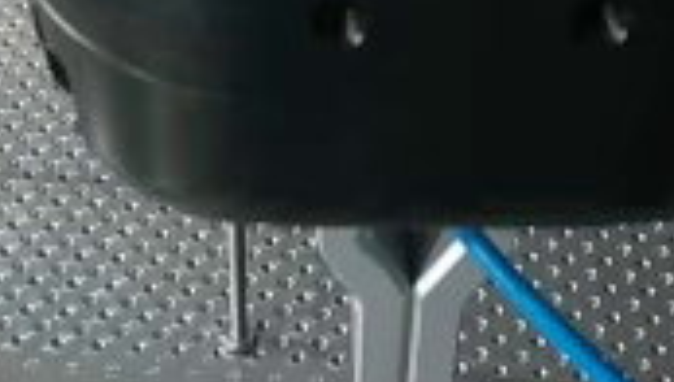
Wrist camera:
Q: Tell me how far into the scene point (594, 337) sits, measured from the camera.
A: Close to 60.0 cm.
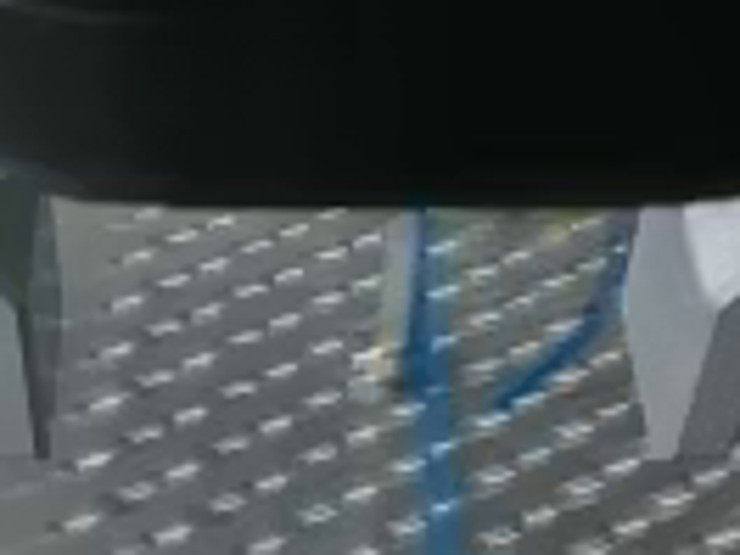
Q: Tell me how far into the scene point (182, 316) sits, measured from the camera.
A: Close to 42.5 cm.
